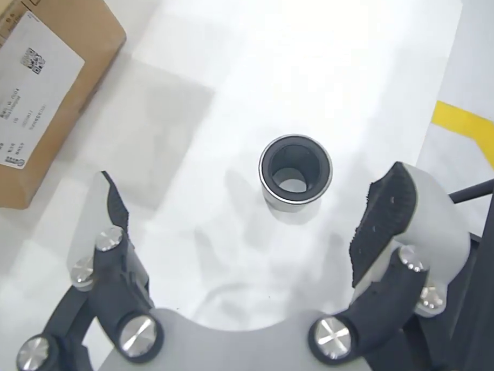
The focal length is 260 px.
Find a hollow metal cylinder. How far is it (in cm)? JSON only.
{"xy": [295, 158], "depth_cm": 20.8}
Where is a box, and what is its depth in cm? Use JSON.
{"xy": [15, 39], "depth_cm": 20.1}
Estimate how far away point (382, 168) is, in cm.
24.2
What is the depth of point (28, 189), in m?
0.261
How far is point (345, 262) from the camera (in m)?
0.224
